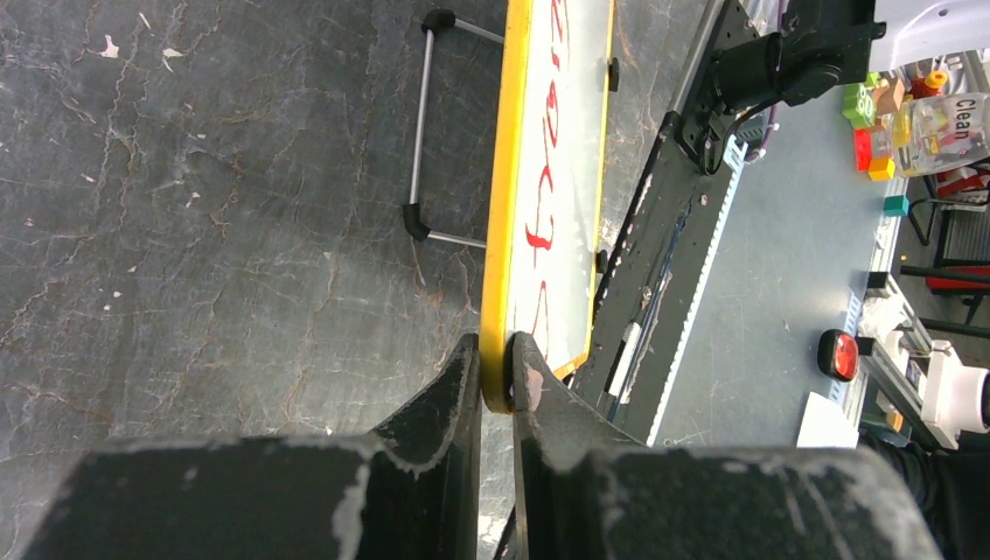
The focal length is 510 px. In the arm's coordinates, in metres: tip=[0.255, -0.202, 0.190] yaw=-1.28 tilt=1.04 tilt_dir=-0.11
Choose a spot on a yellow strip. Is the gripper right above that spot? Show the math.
Yellow strip: pixel (493, 326)
Going straight down, the gripper lands at: (331, 322)
Error right in the image ≈ -0.014 m, ignoring height (the point only appears right of the landing spot because of the viewpoint)
Error up in the image ≈ 0.007 m
Image right, in the arm's axes = (cos(yaw), sin(yaw)) = (cos(-1.28), sin(-1.28)) = (0.287, -0.958)
Image up, in the arm's axes = (-sin(yaw), cos(yaw)) = (0.958, 0.287)
Move = error right × image right + error up × image up = -0.014 × (0.287, -0.958) + 0.007 × (0.958, 0.287) = (0.003, 0.015) m
Goal = tip + move = (0.255, -0.202) + (0.003, 0.015) = (0.258, -0.187) m
Length of the move = √(0.003² + 0.015²) = 0.015 m
Lined up (within 0.02 m)? 0.015 < 0.02, so yes
